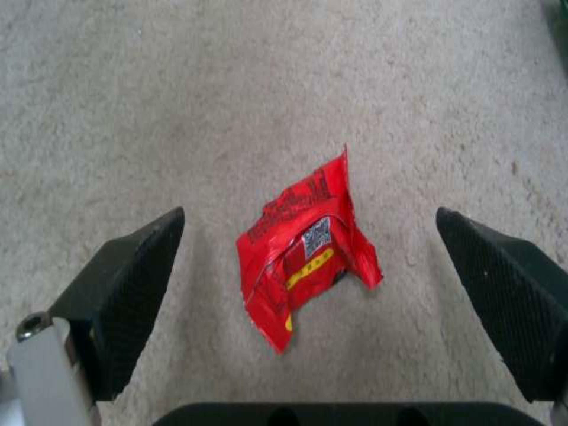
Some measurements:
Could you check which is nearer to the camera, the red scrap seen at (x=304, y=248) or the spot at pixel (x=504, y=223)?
red scrap seen at (x=304, y=248)
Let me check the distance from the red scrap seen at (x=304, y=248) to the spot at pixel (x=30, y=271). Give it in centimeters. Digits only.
12.2
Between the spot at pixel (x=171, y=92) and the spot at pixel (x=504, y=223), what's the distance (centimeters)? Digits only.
18.4
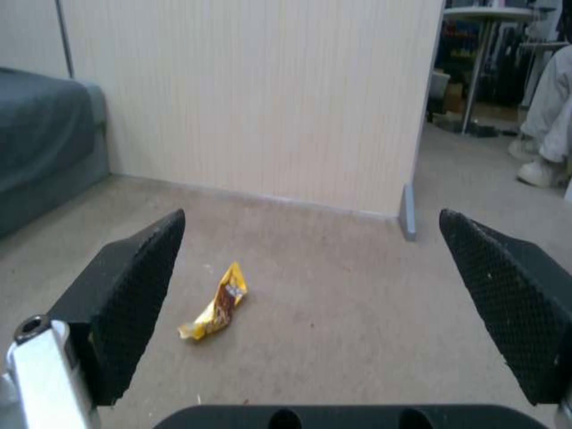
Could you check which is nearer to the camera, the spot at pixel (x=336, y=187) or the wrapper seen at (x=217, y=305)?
wrapper seen at (x=217, y=305)
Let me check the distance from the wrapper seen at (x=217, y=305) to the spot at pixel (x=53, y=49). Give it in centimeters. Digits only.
107.9
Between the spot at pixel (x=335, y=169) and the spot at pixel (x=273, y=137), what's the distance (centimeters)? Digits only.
24.9
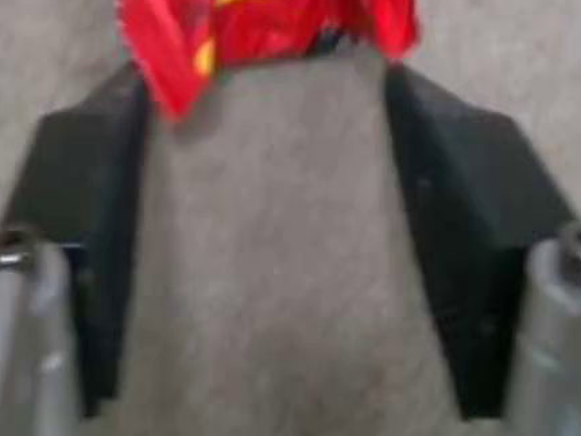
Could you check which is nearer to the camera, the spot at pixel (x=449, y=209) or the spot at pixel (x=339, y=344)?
spot at pixel (x=449, y=209)
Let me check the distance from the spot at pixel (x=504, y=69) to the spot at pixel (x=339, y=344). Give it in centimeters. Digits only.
6.3
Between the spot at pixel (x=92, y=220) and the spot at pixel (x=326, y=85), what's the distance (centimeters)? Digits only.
7.0
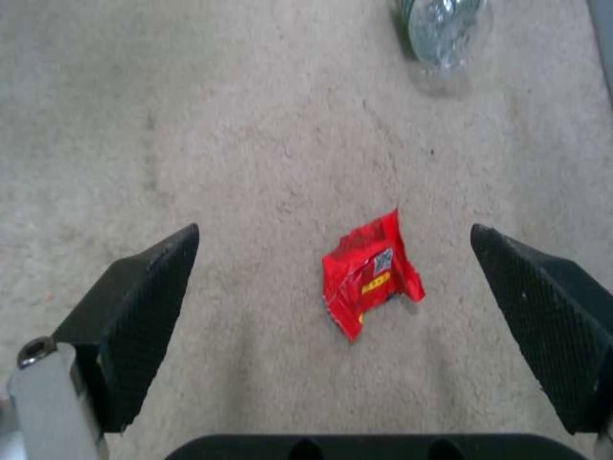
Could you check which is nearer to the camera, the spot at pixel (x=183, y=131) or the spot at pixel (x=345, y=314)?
spot at pixel (x=345, y=314)
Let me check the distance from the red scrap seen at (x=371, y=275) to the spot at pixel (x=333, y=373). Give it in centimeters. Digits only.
4.8
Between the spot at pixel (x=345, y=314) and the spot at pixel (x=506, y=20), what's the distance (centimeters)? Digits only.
32.5
